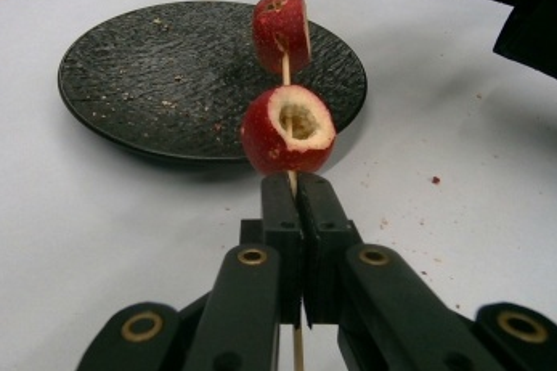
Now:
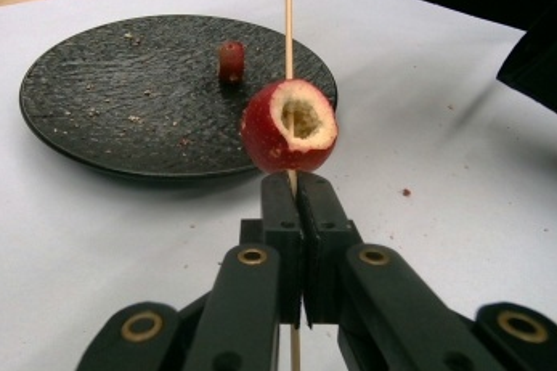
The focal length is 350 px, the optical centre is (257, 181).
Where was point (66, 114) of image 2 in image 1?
[102, 98]
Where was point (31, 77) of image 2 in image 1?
[67, 62]
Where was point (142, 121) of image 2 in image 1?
[174, 106]
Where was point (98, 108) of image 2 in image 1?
[132, 93]
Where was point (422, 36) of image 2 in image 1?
[449, 23]
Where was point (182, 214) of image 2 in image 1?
[216, 197]
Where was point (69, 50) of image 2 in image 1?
[101, 36]
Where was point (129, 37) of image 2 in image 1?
[157, 23]
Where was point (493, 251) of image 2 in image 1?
[523, 239]
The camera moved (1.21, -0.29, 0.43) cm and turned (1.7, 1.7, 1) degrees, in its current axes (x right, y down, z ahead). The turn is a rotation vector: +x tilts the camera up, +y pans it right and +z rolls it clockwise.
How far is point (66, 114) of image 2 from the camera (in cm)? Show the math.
In image 1: (102, 98)
Lens distortion: small
Corrected for the turn = (102, 98) rotated by (-1.7, -1.7, -1) degrees = (89, 111)
Disparity in x = 89 − 66 = 23 px
Pixels from centre = 89 − 257 = -168 px
Depth = (focal length × move right − pixels from centre × move ahead) / disparity = (350 × 1.21 − (-168) × 0.43) / 23 = (423.5 − (-72.24)) / 23 = 495.74 / 23 = 21.6 cm
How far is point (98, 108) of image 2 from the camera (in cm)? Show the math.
In image 1: (132, 93)
Lens distortion: small
Corrected for the turn = (132, 93) rotated by (-1.7, -1.7, -1) degrees = (120, 105)
Disparity in x = 120 − 98 = 22 px
Pixels from centre = 120 − 257 = -137 px
Depth = (focal length × move right − pixels from centre × move ahead) / disparity = (350 × 1.21 − (-137) × 0.43) / 22 = (423.5 − (-58.91)) / 22 = 482.41 / 22 = 21.9 cm
